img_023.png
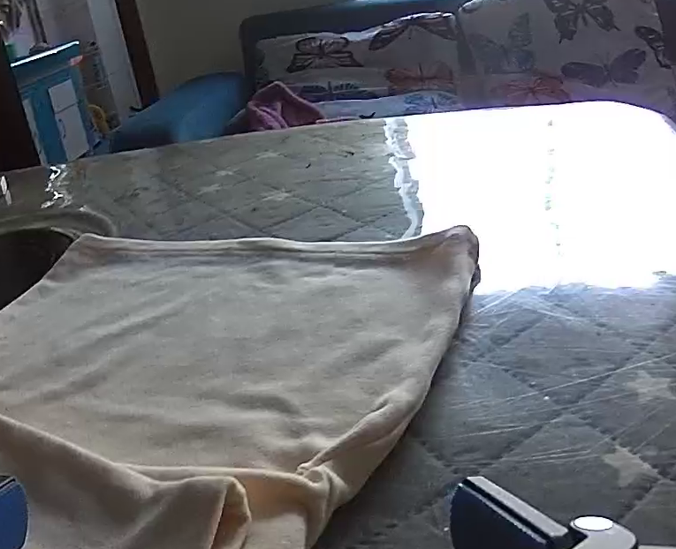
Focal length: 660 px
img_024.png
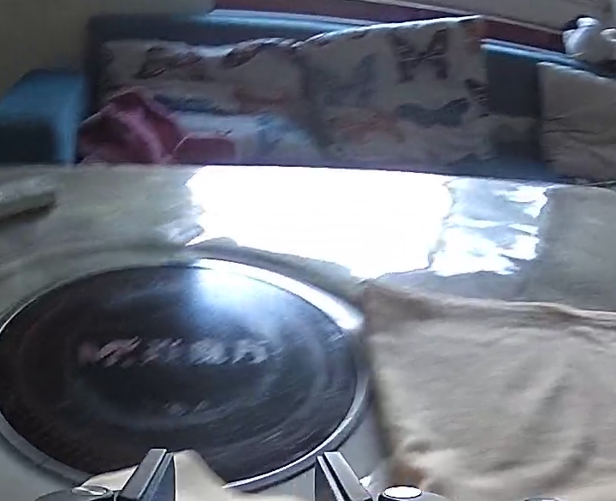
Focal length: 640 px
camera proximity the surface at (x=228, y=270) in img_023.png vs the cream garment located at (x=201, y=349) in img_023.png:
The cream garment located at (x=201, y=349) in img_023.png
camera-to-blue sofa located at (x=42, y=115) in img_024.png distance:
51 inches
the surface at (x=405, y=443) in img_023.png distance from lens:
10 inches
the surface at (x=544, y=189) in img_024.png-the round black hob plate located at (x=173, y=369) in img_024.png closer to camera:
The round black hob plate located at (x=173, y=369) in img_024.png
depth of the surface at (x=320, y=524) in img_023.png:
8 inches
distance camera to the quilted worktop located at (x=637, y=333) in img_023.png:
11 inches
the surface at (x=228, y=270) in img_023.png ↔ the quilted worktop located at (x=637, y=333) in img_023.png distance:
9 inches
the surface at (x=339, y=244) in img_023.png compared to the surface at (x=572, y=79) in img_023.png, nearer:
The surface at (x=339, y=244) in img_023.png
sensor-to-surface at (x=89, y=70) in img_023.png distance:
155 inches
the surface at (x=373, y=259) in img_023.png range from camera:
15 inches
